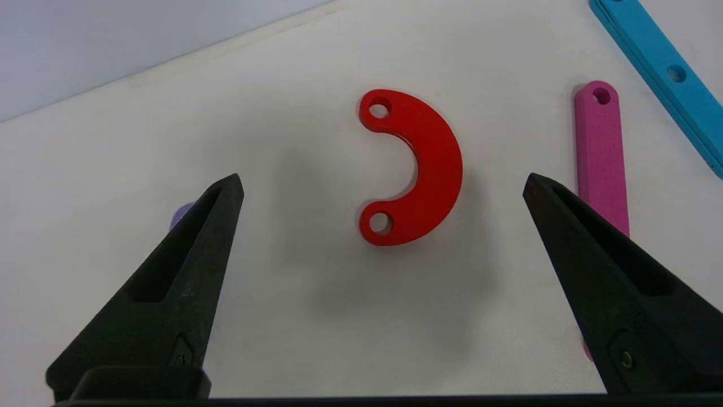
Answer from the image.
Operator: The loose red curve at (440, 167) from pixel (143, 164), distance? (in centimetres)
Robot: 12.7 cm
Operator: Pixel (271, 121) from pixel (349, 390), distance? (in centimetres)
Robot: 11.6 cm
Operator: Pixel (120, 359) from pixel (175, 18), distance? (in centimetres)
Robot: 16.5 cm
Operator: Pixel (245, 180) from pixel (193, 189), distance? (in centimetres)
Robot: 2.2 cm
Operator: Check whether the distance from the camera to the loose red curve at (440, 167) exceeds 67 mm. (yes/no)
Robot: yes
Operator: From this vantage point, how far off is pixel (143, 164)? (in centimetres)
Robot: 15.3 cm
